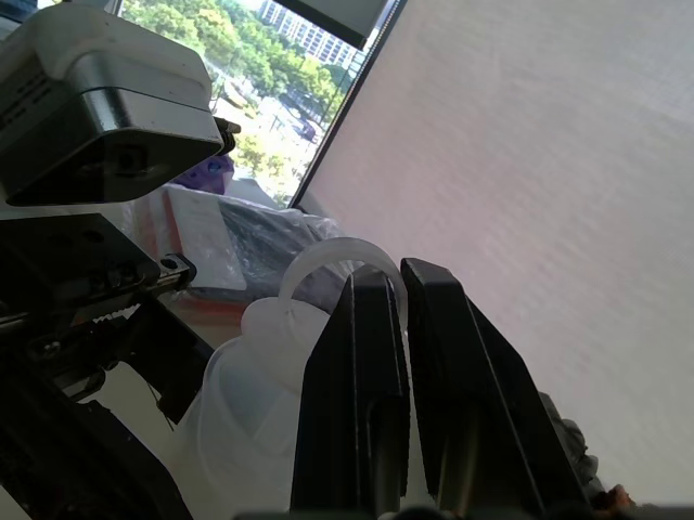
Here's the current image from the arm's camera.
(1) Farther one, the spot at pixel (18, 40) or the spot at pixel (588, 64)?
Solution: the spot at pixel (588, 64)
(2) Farther one, the spot at pixel (676, 234) or the spot at pixel (369, 163)?
Solution: the spot at pixel (369, 163)
(3) Farther one, the spot at pixel (76, 222) or the spot at pixel (653, 70)?
Solution: the spot at pixel (653, 70)
(4) Where along the depth axis is the spot at pixel (677, 482), counting from the camera? Measure in centimeters. Spell it out.
Solution: fifty-one centimetres
